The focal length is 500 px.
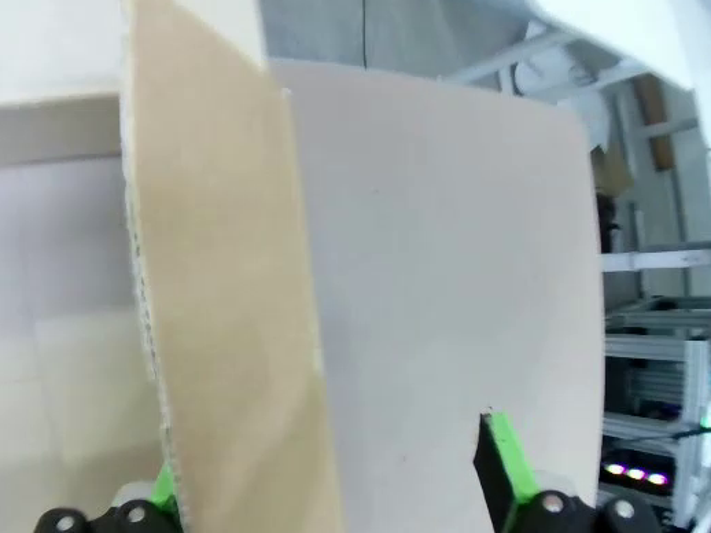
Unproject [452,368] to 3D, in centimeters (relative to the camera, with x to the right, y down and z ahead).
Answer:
(7.9, 8.3, 39.4)

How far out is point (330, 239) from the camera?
33.9 centimetres

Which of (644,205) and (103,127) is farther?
(644,205)

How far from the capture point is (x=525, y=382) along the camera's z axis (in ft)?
1.45

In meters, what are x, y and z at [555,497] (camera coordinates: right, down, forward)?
(0.044, 0.050, 0.095)

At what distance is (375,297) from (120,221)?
0.18m

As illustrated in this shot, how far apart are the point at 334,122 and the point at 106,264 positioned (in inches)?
7.23

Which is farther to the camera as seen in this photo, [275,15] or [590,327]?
[275,15]

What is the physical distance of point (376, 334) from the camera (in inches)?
14.04

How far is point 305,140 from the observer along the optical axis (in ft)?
1.09

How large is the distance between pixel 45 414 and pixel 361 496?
0.23 meters

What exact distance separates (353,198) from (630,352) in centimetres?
128.5

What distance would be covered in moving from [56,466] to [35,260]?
0.389 ft

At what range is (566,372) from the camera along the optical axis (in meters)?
0.48

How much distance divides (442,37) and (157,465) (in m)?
1.63

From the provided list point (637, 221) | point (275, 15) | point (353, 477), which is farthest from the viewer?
point (637, 221)

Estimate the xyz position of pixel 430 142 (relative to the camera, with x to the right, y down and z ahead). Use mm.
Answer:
(61, -100, 391)

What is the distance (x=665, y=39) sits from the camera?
0.70 m

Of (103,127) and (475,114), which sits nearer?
(103,127)

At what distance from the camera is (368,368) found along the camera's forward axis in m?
0.35

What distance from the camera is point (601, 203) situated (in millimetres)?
1771

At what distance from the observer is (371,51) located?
140.3 centimetres

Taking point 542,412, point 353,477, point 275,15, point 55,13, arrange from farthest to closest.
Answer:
point 275,15 > point 542,412 > point 353,477 > point 55,13
